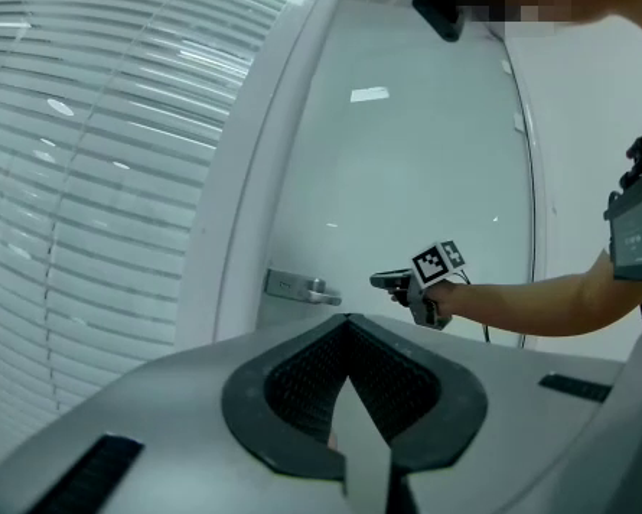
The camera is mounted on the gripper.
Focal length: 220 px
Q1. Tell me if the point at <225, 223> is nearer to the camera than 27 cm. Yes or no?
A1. yes

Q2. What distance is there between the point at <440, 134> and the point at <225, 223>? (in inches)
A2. 28.0 in

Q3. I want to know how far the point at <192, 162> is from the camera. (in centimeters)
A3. 18.0 cm

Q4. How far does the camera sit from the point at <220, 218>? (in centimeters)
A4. 19.4 cm

